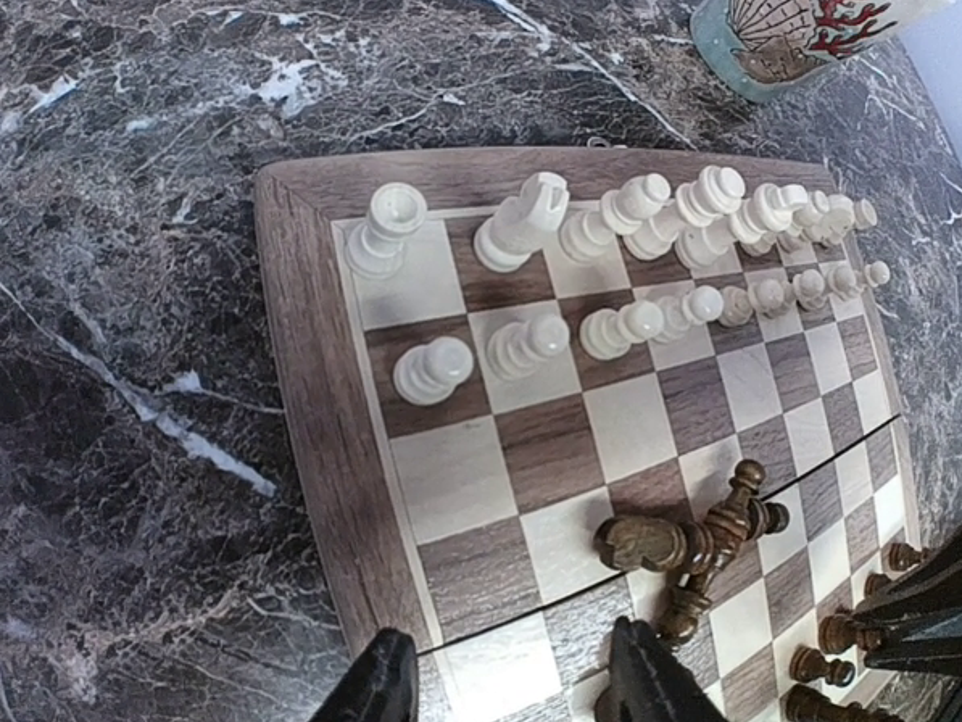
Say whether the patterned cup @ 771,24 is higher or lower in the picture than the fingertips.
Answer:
Higher
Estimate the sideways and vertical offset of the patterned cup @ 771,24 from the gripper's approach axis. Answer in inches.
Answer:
Right by 5.4 in, then up by 6.0 in
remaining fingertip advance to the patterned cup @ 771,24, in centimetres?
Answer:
Approximately 21.8 cm
